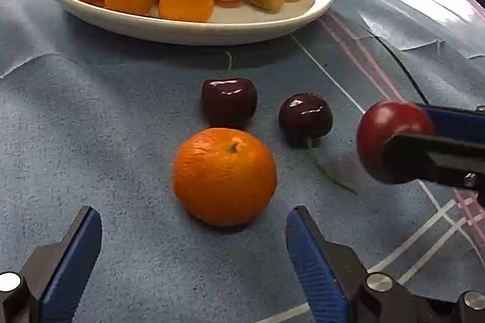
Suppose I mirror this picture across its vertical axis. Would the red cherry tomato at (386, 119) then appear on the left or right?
left
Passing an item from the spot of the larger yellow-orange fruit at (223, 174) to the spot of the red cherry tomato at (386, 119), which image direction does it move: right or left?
right
